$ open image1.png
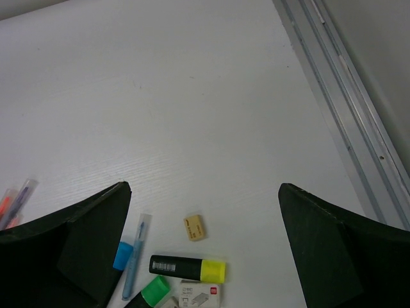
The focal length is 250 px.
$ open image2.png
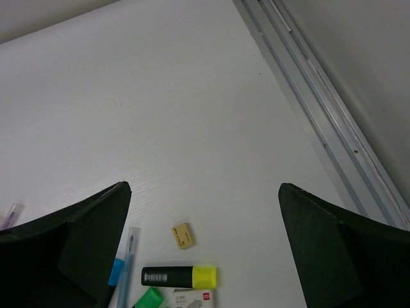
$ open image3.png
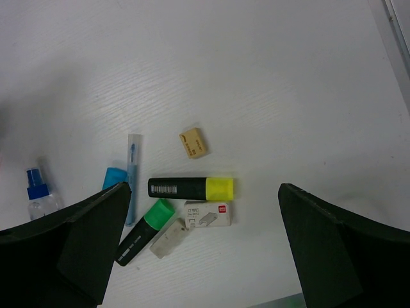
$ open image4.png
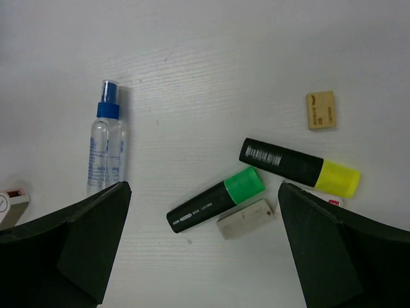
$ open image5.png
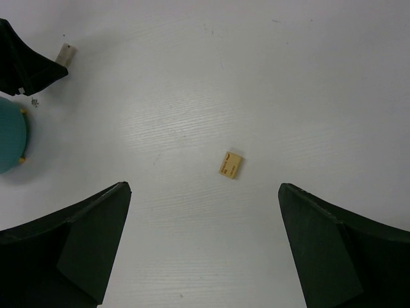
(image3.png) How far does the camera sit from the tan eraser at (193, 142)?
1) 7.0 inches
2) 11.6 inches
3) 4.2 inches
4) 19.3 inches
2
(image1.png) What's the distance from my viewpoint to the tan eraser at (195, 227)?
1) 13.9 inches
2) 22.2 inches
1
